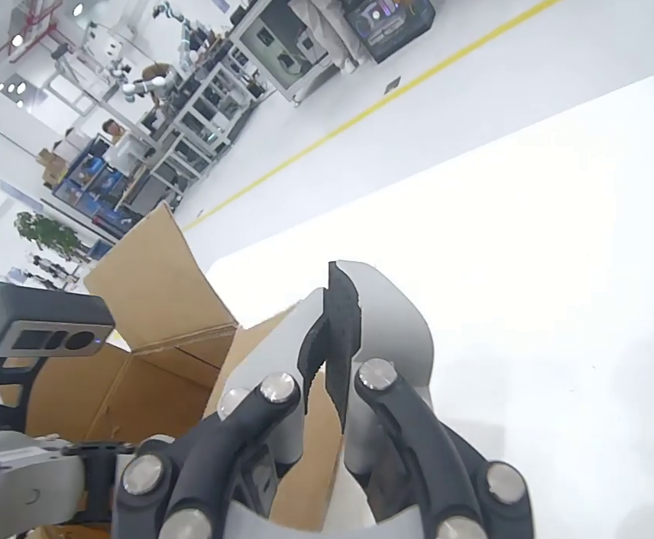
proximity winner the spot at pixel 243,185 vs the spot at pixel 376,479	spot at pixel 376,479
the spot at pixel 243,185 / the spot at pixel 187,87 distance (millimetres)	2028
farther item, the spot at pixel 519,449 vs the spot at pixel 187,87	spot at pixel 187,87
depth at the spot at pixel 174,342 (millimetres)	419
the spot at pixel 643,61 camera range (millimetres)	1156
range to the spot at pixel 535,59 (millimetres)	1571
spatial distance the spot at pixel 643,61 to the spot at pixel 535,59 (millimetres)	494
